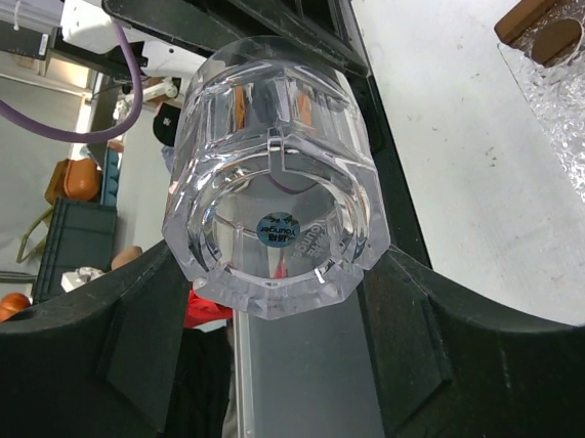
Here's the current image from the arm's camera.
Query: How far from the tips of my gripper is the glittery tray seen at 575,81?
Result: approx 13.9 inches
